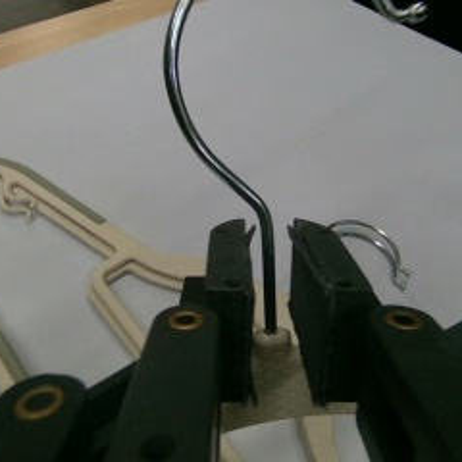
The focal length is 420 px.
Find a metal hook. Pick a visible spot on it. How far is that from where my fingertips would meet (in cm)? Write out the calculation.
Where the fingertips would meet: at (261, 258), depth ≈ 11.4 cm
Metal hook: at (351, 228), depth ≈ 26.1 cm
Forward = object depth − fingertip depth = 26.1 − 11.4 = 14.7 cm
Right of the fingertips ≈ 6.9 cm
Down from the fingertips ≈ -0.9 cm
Distance = √(forward² + right² + down²) = √(14.7² + 6.9² + (-0.9)²) = 16.3 cm
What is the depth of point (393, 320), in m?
0.07
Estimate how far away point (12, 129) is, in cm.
29.4
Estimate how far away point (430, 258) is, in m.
0.25
